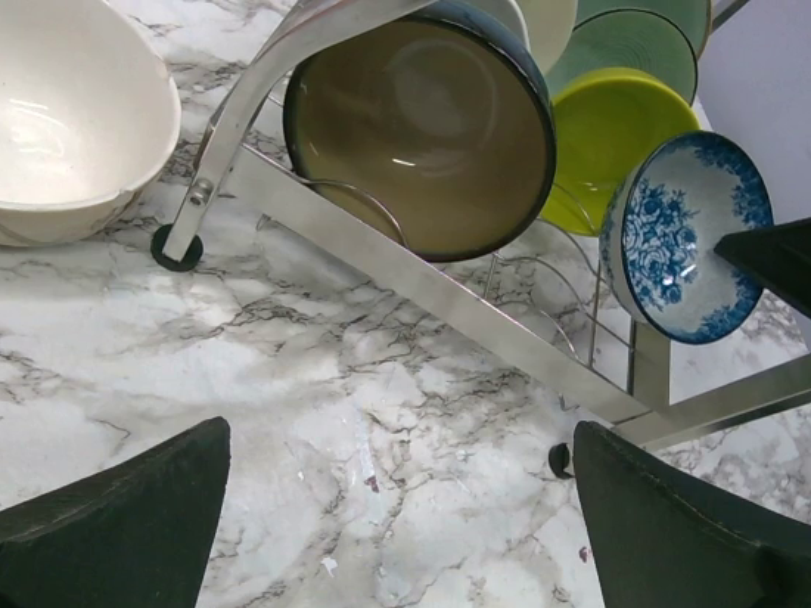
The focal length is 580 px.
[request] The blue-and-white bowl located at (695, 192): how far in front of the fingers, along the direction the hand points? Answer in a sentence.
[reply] The gripper's remaining advance to be level with the blue-and-white bowl located at (695, 192) is 23.0 centimeters.
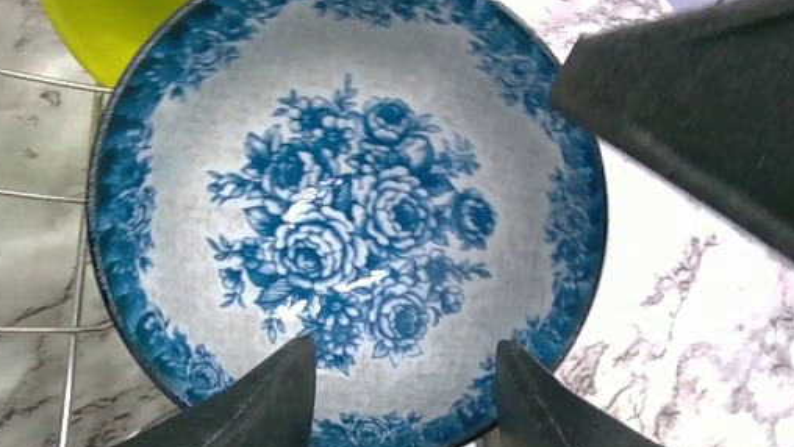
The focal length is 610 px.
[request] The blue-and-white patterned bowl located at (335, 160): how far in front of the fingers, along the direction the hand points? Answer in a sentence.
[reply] The gripper's remaining advance to be level with the blue-and-white patterned bowl located at (335, 160) is 4.3 centimeters.
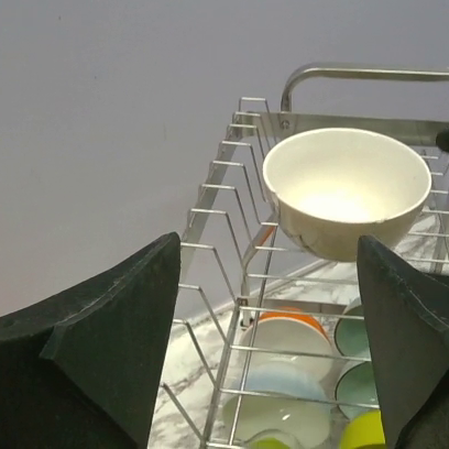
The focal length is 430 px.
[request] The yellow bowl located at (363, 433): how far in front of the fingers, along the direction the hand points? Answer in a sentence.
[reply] The gripper's remaining advance to be level with the yellow bowl located at (363, 433) is 0.8 centimeters.
